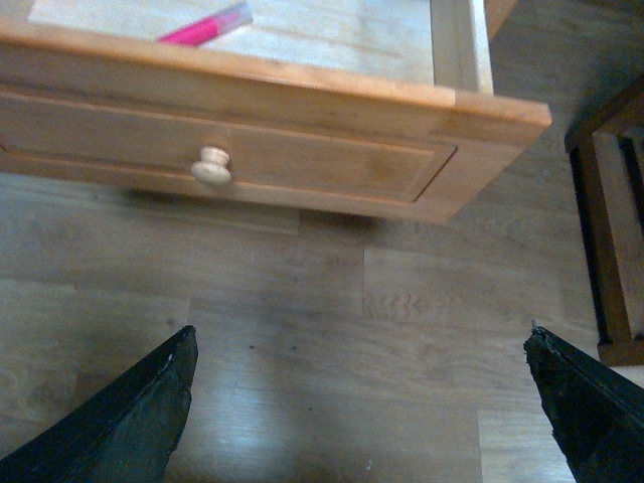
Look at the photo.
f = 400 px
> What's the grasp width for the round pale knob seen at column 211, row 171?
Approximately 2.0 cm
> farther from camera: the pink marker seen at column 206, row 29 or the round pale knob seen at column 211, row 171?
The pink marker
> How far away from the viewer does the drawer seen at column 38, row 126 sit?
Approximately 23.8 cm
